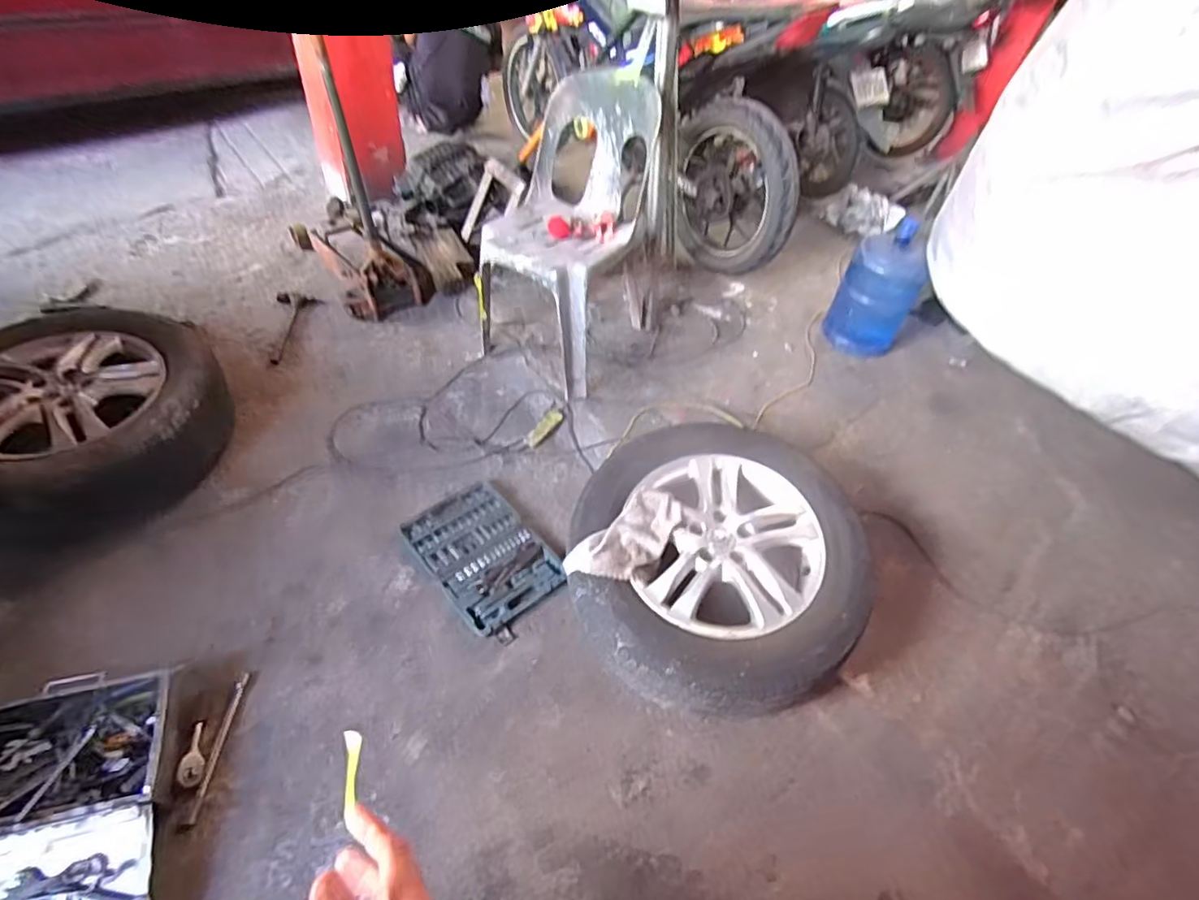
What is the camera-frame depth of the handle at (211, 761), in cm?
119.8
